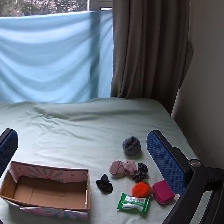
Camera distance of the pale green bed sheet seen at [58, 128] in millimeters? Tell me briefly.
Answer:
835 mm from the camera.
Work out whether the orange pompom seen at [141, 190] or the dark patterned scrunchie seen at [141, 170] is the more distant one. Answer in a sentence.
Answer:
That would be the dark patterned scrunchie.
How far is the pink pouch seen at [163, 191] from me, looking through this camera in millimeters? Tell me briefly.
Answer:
Close to 552 mm.
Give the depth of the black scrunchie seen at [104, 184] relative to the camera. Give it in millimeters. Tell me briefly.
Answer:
Roughly 596 mm from the viewpoint.
